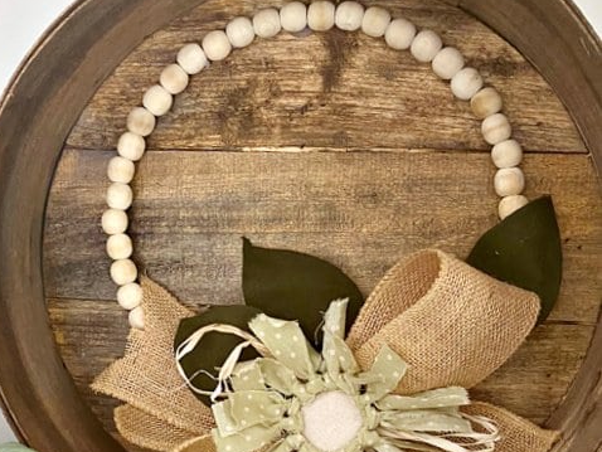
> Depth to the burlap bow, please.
approx. 102.9 centimetres
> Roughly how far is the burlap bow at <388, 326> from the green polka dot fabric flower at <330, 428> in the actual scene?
approx. 7.6 centimetres
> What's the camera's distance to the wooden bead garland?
approx. 107.7 centimetres
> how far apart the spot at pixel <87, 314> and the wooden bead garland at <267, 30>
approx. 23.0 centimetres
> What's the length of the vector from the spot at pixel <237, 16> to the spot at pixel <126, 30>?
approx. 7.6 centimetres
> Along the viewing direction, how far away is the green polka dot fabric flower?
approx. 103.0 centimetres
